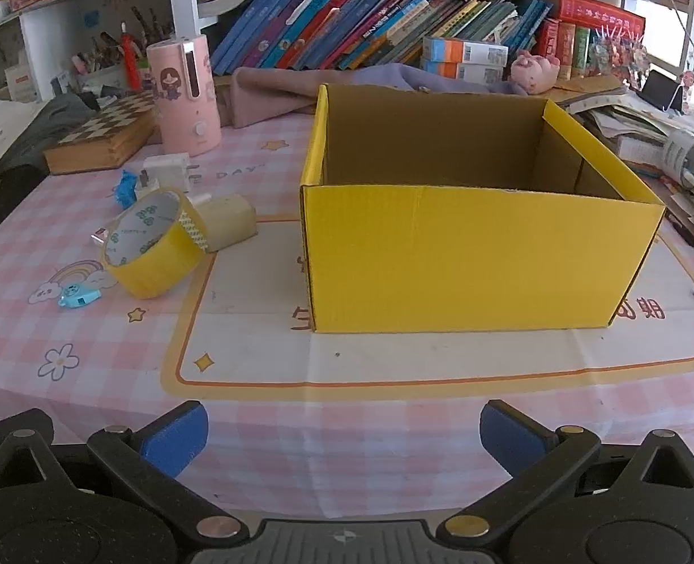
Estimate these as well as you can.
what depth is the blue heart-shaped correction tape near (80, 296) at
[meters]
0.320 meters
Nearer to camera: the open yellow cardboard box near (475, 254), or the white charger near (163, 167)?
the open yellow cardboard box
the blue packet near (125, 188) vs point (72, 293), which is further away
the blue packet near (125, 188)
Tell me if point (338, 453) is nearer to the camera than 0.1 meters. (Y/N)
N
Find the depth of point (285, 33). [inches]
27.0 inches
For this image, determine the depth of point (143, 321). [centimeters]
31.4 centimeters
